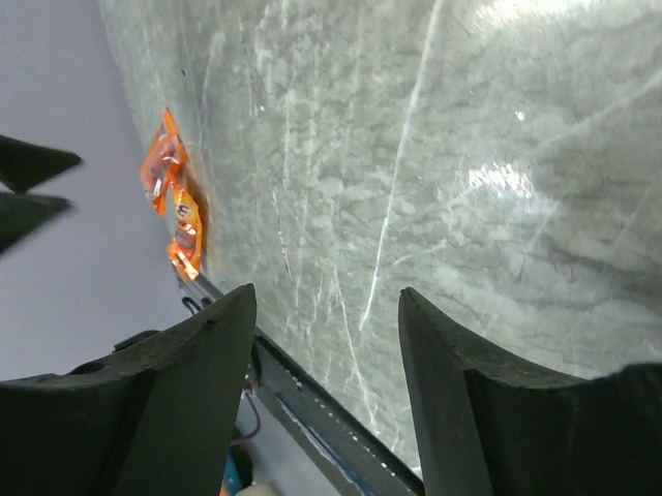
Input: Is the marble located on the left relative to the gripper in this image? Yes or no?
Output: no
Input: Along the direction of approach, how far does the marble lie ahead of the tips (cm)?
Output: 5.6
